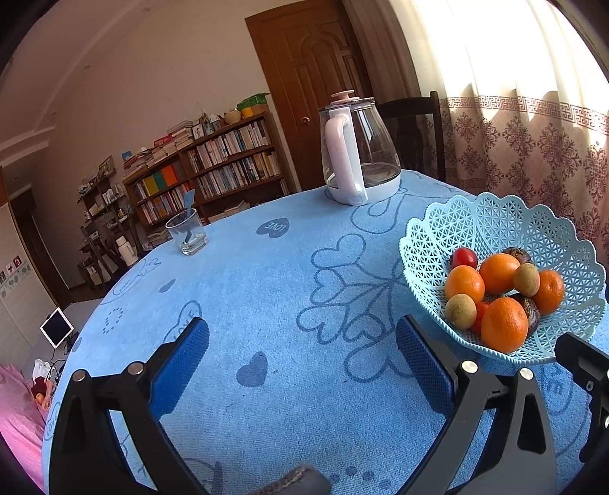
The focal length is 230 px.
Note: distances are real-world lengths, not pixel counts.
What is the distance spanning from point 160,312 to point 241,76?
2.000 meters

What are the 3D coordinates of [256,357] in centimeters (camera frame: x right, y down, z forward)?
(-4.3, 9.9, 19.9)

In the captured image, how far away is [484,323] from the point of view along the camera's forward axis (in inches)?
4.57

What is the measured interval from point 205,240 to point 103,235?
79.71 inches

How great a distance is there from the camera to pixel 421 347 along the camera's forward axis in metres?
0.082

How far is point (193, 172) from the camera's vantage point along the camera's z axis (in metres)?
1.841

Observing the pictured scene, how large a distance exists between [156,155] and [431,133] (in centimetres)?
214.7

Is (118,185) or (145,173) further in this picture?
(118,185)

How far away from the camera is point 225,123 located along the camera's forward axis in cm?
161.5

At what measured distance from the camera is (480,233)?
21.4 cm

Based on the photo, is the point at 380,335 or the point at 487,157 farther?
the point at 487,157

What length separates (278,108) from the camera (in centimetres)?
168.9

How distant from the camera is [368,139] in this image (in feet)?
1.215

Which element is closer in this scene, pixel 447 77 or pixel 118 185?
pixel 447 77

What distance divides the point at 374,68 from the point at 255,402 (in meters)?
1.840

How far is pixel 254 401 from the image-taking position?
0.158 m

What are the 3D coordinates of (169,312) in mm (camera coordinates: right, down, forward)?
(-189, 87, 287)

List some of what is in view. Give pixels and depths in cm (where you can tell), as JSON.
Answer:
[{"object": "glass kettle", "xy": [357, 152]}, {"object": "tumbler", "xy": [187, 232], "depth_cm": 42.8}]
